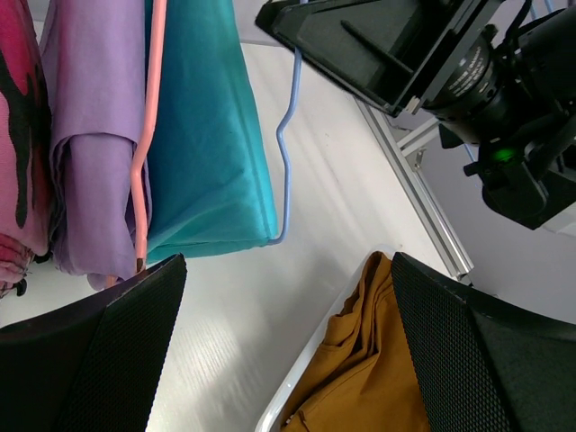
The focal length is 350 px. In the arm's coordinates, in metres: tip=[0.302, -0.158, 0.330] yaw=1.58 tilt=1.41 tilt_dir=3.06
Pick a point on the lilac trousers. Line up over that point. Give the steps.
Lilac trousers: at (91, 135)
Where the gripper would land: (142, 353)
Error right in the picture ≈ -0.087 m
Error up in the picture ≈ 0.067 m
Picture right, in the arm's axes = (cos(yaw), sin(yaw)) = (cos(1.58), sin(1.58)) = (-0.009, 1.000)
Picture up, in the arm's axes = (-sin(yaw), cos(yaw)) = (-1.000, -0.009)
Move = error right × picture right + error up × picture up = -0.087 × (-0.009, 1.000) + 0.067 × (-1.000, -0.009) = (-0.066, -0.088) m
Goal = tip + move = (0.302, -0.158) + (-0.066, -0.088) = (0.236, -0.246) m
Length of the move = √((-0.066)² + (-0.088)²) = 0.110 m
Already lined up (within 0.02 m)? 0.110 ≥ 0.02, so no
